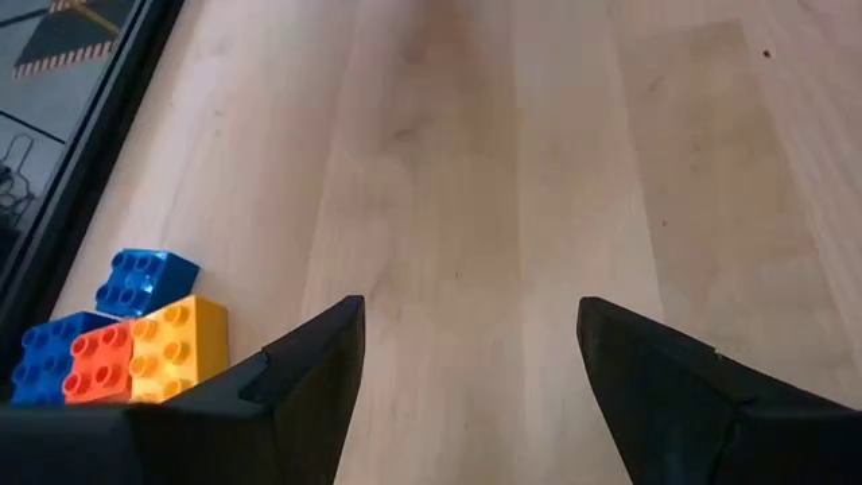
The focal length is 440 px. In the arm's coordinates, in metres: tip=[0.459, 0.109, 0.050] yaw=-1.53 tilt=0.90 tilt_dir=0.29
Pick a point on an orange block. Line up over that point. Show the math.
Orange block: at (97, 383)
Where the gripper would land: (507, 369)
Error right in the image ~ -0.164 m
Error up in the image ~ 0.001 m
Image right, in the arm's axes = (cos(yaw), sin(yaw)) = (cos(-1.53), sin(-1.53)) = (0.041, -0.999)
Image up, in the arm's axes = (-sin(yaw), cos(yaw)) = (0.999, 0.041)
Move = error right * image right + error up * image up = -0.164 * (0.041, -0.999) + 0.001 * (0.999, 0.041) = (-0.006, 0.164) m
Goal = tip + move = (0.459, 0.109) + (-0.006, 0.164) = (0.453, 0.273) m
Distance to move = sqrt((-0.006)**2 + 0.164**2) = 0.164 m
Lined up before moving (within 0.02 m)? 0.164 >= 0.02, so no
